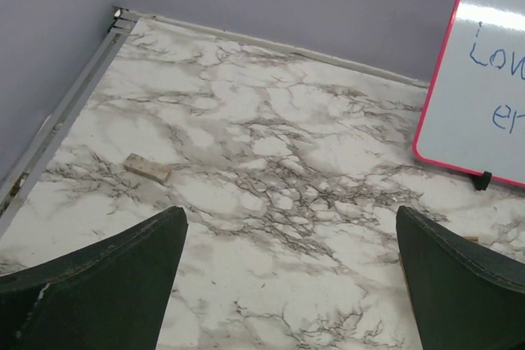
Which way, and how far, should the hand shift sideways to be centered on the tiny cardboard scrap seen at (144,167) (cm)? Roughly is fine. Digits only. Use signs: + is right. -20
